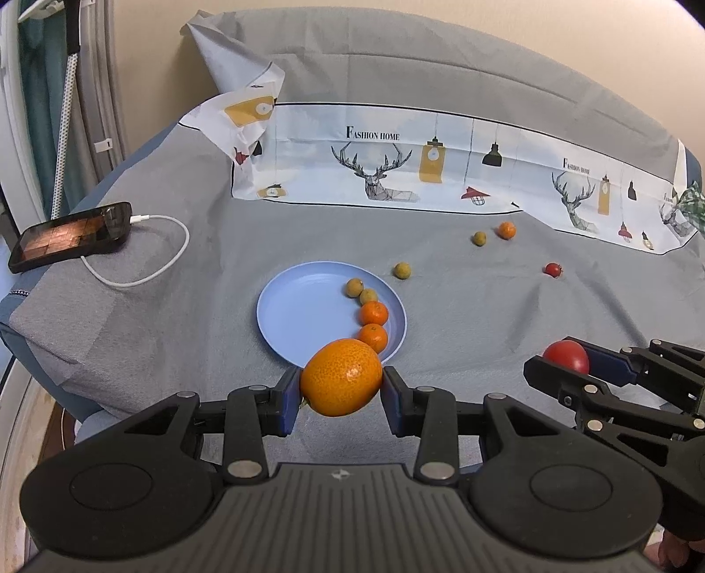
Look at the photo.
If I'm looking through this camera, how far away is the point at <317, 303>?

Roughly 44.9 centimetres

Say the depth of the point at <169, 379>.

Roughly 28.7 centimetres

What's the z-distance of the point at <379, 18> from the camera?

Roughly 53.6 centimetres

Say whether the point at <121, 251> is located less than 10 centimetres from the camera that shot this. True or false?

False

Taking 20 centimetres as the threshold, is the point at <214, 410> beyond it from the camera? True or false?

False

